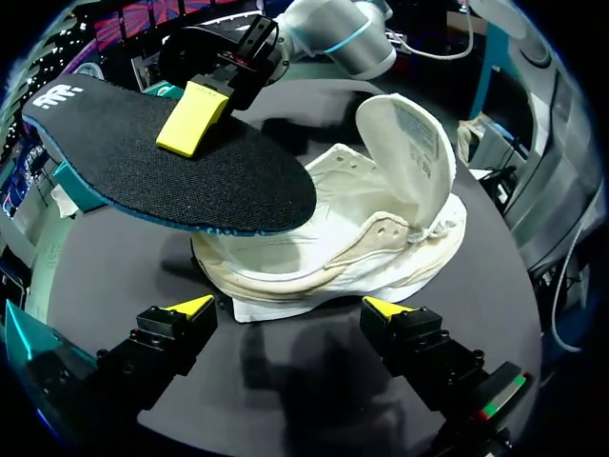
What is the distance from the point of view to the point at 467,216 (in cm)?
23.7

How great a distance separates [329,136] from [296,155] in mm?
91

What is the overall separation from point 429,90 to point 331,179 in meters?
5.074

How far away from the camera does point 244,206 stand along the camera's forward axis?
0.299 ft

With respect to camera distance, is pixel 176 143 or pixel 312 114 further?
pixel 312 114

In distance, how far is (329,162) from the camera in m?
0.144

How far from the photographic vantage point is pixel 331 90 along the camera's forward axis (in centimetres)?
54.7

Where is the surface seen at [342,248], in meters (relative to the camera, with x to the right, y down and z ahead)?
(0.024, 0.011, 0.110)

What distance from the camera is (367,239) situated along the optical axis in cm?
10.9

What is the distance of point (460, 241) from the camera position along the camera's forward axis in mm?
162

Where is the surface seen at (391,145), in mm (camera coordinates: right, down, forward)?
(62, -55, 115)

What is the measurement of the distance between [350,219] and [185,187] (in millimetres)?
144

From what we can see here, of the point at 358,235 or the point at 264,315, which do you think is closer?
the point at 358,235

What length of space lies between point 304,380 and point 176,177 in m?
0.182

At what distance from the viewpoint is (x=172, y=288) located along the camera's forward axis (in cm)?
19.6

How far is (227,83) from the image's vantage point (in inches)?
3.69

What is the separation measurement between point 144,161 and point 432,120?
5.13 inches

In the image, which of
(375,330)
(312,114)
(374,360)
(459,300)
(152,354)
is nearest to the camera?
(152,354)

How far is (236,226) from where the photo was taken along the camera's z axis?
0.278ft

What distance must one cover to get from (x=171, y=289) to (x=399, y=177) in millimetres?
257

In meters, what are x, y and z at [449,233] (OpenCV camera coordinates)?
(0.147, 0.006, 0.155)

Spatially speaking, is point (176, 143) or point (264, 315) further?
point (264, 315)

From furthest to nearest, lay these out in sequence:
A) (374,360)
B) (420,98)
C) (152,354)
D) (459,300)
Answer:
(420,98)
(459,300)
(374,360)
(152,354)
